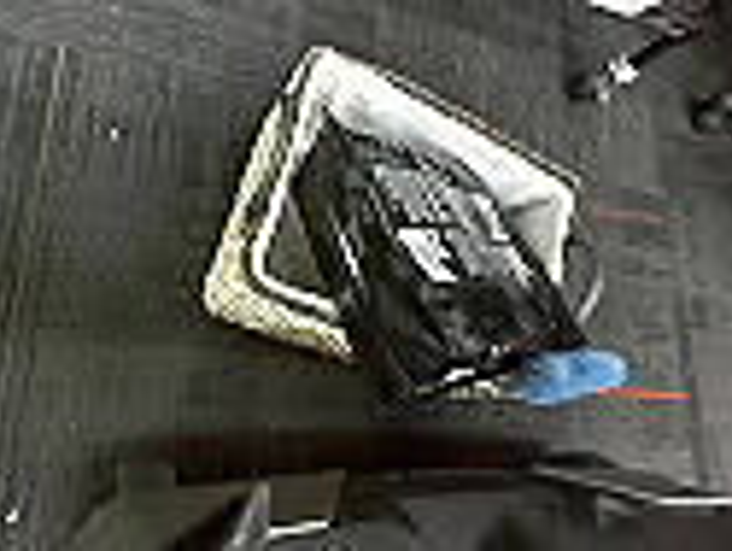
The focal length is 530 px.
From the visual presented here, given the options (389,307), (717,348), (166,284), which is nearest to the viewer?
(389,307)

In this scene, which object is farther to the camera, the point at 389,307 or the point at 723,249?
the point at 723,249

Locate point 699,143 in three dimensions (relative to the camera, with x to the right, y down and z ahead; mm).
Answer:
(706, -279, 1162)

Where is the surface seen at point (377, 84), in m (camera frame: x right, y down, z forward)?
(0.012, -0.214, 0.597)

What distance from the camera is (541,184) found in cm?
69.3

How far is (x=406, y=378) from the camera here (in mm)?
431

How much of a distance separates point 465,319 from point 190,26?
552 millimetres

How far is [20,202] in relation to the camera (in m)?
0.56

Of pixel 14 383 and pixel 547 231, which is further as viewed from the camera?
pixel 547 231

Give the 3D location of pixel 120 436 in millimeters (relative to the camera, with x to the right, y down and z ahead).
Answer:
(-269, 176, 552)

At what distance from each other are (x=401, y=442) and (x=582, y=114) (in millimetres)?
708

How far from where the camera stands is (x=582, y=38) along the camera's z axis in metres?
1.07

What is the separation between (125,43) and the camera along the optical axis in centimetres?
65.0

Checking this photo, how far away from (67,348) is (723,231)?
122.4 centimetres

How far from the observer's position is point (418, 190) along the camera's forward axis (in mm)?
524

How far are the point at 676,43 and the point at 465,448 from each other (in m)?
0.74

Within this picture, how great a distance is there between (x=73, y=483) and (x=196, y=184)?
368 mm

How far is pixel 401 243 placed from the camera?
0.46 metres

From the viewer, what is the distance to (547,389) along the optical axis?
51.8 centimetres

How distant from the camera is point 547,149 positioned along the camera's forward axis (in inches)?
37.57

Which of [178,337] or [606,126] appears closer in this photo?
[178,337]

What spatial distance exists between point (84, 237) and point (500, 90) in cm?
71.2

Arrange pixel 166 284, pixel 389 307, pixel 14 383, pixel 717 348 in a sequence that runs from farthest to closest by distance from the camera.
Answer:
pixel 717 348 → pixel 166 284 → pixel 14 383 → pixel 389 307
